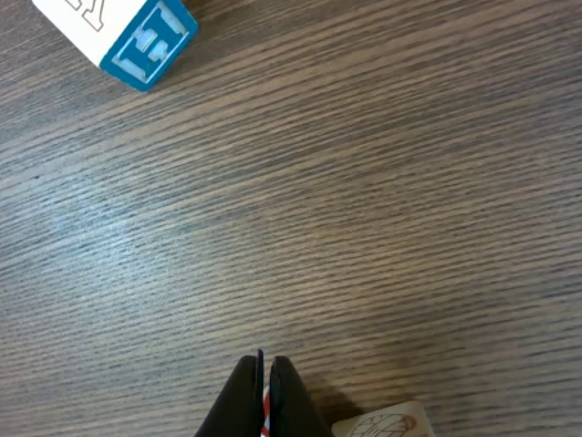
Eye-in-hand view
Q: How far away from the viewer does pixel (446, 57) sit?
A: 0.129 m
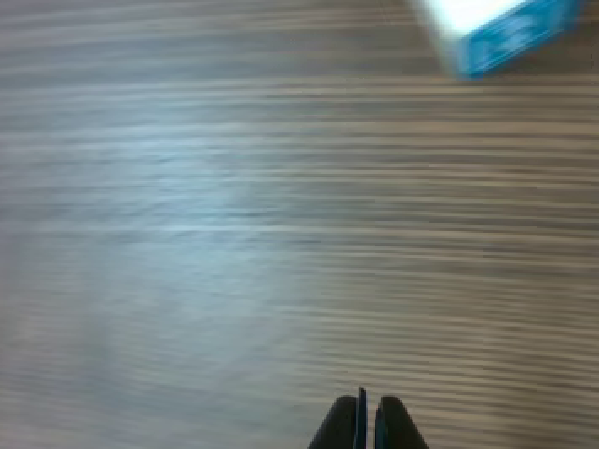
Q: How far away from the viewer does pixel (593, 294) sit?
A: 0.126 m
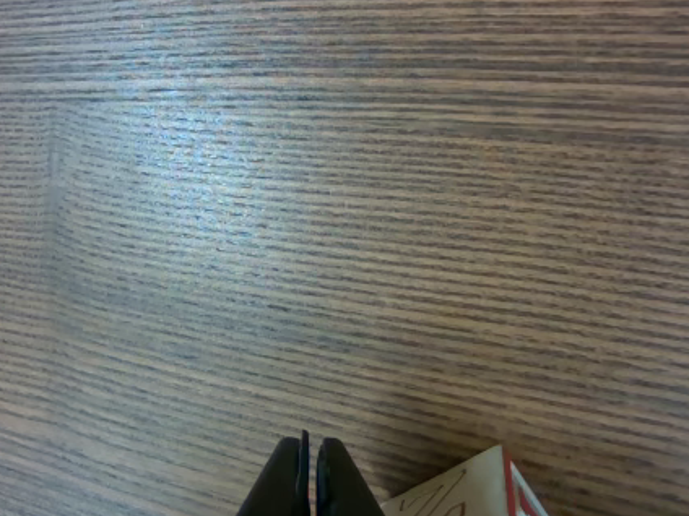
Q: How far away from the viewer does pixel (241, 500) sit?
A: 0.123 m
